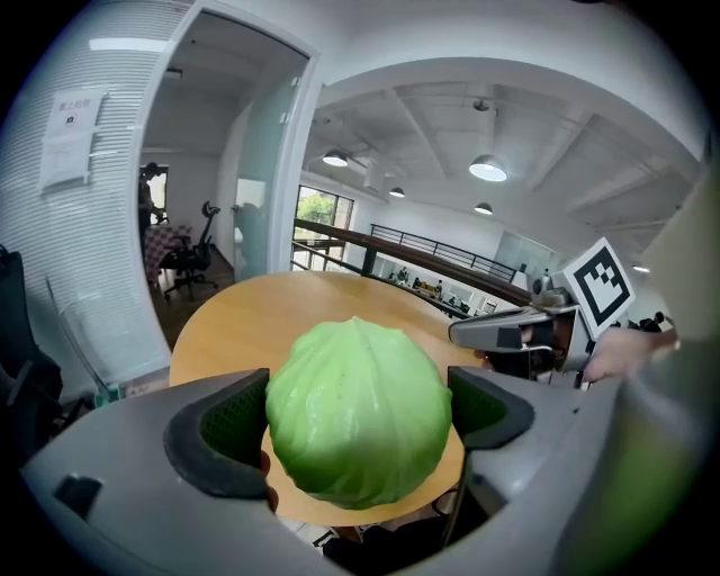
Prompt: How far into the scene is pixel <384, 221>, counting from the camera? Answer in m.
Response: It's roughly 6.622m from the lens.

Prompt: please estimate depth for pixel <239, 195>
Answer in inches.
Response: The camera is 55.4in from pixel <239, 195>.

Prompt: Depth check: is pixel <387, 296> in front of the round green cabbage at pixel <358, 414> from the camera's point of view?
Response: No.

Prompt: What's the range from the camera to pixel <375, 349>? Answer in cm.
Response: It's about 8.2cm away.

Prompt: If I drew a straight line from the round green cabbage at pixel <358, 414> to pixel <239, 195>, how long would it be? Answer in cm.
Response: I'd say 210.1cm.

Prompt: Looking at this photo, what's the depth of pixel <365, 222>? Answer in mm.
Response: It's roughly 6720mm from the lens.

